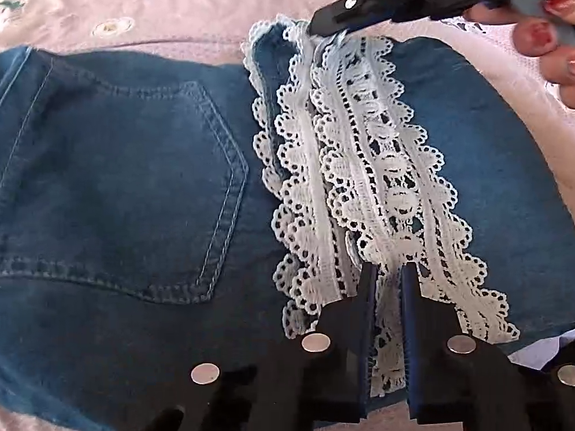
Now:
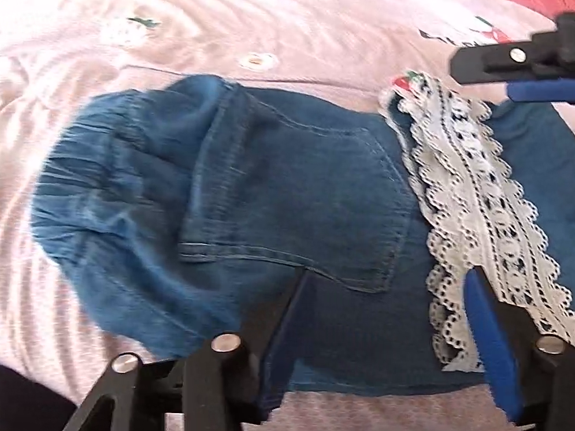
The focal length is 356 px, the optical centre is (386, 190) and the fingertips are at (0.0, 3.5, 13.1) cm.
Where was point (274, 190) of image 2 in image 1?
[73, 178]
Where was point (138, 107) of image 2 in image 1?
out of view
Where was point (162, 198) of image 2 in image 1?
out of view
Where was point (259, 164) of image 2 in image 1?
[55, 146]
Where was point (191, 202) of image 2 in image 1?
out of view
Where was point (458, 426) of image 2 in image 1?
out of view
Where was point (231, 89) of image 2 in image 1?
[26, 59]
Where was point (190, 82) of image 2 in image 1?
out of view
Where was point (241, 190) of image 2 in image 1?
[25, 184]
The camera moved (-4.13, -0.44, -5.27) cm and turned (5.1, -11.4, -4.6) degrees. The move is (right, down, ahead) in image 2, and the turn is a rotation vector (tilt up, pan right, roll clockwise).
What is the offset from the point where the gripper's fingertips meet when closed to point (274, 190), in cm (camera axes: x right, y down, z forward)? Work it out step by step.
Match in image 1: (73, 178)
Lens distortion: too large to triangulate
Depth: about 16.7 cm
Right of the camera = (x - centre x) * depth / focal length = (274 - 386) * 16.7 / 356 = -5.3 cm
Down from the camera = (y - centre y) * depth / focal length = (190 - 190) * 16.7 / 356 = 0.0 cm
From the fingertips = (right, down, depth) - fingertips = (-5.3, 0.0, 16.7) - (0.0, 3.5, 13.1) = (-5.3, -3.5, 3.6) cm
Between the fingers? no
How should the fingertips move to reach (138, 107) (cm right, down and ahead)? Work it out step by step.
Match in image 1: out of view, so can't triangulate
Depth: about 14.0 cm
Right of the camera: about -12.1 cm
Down from the camera: about -4.1 cm
From the fingertips = (right, down, depth) - fingertips = (-12.1, -4.1, 14.0) - (0.0, 3.5, 13.1) = (-12.1, -7.6, 0.9) cm
Between the fingers? no
